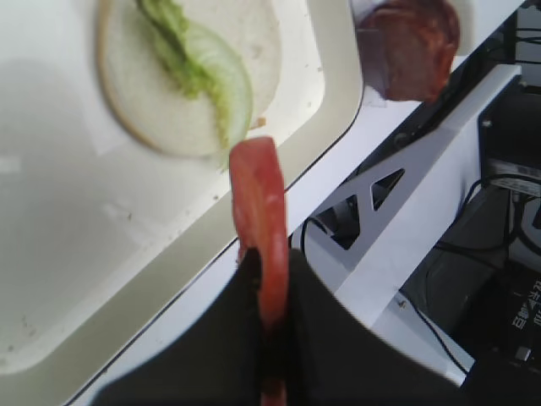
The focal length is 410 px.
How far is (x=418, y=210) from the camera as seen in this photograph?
448mm

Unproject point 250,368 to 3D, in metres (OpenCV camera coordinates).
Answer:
(-0.003, 0.027, 0.062)

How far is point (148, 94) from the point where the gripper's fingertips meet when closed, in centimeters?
10.4

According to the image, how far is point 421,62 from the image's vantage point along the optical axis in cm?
23.7

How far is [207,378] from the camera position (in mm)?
58

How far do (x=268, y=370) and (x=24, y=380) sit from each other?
152mm

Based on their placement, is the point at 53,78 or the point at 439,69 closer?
the point at 53,78

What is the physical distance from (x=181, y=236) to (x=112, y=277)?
40mm

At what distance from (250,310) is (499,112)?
398 mm

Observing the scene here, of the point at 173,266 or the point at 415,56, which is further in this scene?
the point at 415,56

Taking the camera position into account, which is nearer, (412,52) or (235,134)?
(235,134)

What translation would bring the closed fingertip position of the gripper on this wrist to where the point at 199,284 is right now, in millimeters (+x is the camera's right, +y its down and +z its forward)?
(-45, 33, 130)

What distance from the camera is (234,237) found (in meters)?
0.22

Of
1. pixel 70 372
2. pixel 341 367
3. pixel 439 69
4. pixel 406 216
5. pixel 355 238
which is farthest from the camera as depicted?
pixel 355 238

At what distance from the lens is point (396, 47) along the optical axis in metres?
0.24

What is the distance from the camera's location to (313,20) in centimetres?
24.6

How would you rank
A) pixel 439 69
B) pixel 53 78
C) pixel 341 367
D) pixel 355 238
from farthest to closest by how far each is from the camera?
pixel 355 238, pixel 439 69, pixel 53 78, pixel 341 367

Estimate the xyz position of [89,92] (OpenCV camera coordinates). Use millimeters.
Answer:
(-77, -38, 175)

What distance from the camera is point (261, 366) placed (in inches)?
3.82

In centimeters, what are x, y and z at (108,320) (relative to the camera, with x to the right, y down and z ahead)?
(-8.1, 6.8, 20.7)

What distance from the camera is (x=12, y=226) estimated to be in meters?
0.17

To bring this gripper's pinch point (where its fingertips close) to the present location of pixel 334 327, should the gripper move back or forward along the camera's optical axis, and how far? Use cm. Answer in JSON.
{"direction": "back", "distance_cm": 4.5}

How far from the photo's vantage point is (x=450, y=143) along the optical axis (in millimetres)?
391

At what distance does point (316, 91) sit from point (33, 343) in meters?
0.21

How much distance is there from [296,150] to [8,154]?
0.15 m

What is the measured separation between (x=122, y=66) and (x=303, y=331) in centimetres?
13.8

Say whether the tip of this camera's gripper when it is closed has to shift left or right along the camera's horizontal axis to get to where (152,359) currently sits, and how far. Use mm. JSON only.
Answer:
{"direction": "left", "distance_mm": 20}
